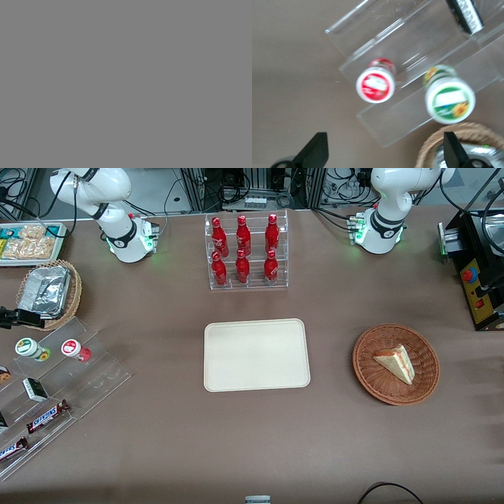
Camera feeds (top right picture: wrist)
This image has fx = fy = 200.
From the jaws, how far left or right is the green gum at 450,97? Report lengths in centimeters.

Looks like 6.8 cm to the right.

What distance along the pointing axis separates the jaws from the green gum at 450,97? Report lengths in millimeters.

It's 75 mm.

